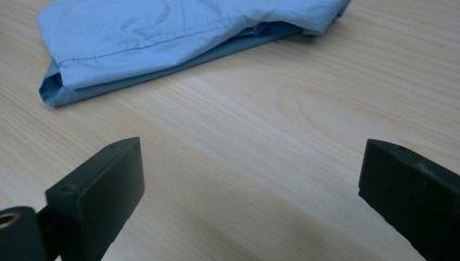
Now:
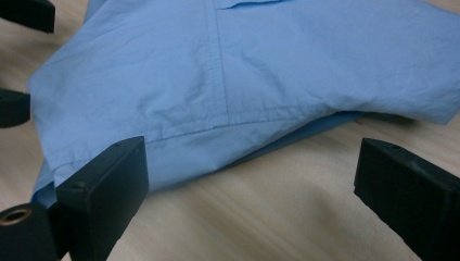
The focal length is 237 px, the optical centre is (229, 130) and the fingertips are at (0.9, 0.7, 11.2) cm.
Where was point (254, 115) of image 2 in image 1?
[201, 28]
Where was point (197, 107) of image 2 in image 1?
[164, 26]
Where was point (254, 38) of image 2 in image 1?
out of view
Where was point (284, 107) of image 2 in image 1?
[220, 20]
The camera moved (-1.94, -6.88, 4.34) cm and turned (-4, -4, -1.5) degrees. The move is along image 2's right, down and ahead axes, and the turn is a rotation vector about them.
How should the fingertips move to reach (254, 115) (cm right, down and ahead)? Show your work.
In image 1: (201, 28)
Lens distortion: small
With the camera's turn undone = (201, 28) rotated by (4, 4, 1.5) degrees = (220, 8)
Disparity in y = 8 - 115 = -107 px
Pixels from centre = 8 - 130 = -122 px
Depth = (focal length * move down - pixels from centre * move ahead) / disparity = (237 * (-6.88) - (-122) * 4.34) / (-107) = (-1630.56 - (-529.48)) / (-107) = -1101.08 / (-107) = 10.3 cm
Right of the camera = (x - centre x) * depth / focal length = (254 - 229) * 10.3 / 237 = 1.1 cm
Down from the camera = (y - centre y) * depth / focal length = (115 - 130) * 10.3 / 237 = -0.7 cm
Offset = (right, down, depth) - fingertips = (1.1, -0.7, 10.3) - (0.9, 0.7, 11.2) = (0.2, -1.4, -0.9) cm
Between the fingers? maybe
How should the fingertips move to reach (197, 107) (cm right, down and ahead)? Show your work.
In image 1: (164, 26)
Lens distortion: small
With the camera's turn undone = (164, 26) rotated by (4, 4, 1.5) degrees = (183, 6)
Disparity in y = 6 - 107 = -101 px
Pixels from centre = 6 - 130 = -124 px
Depth = (focal length * move down - pixels from centre * move ahead) / disparity = (237 * (-6.88) - (-124) * 4.34) / (-101) = (-1630.56 - (-538.16)) / (-101) = -1092.4 / (-101) = 10.8 cm
Right of the camera = (x - centre x) * depth / focal length = (197 - 229) * 10.8 / 237 = -1.5 cm
Down from the camera = (y - centre y) * depth / focal length = (107 - 130) * 10.8 / 237 = -1.0 cm
Offset = (right, down, depth) - fingertips = (-1.5, -1.0, 10.8) - (0.9, 0.7, 11.2) = (-2.4, -1.7, -0.4) cm
Between the fingers? maybe
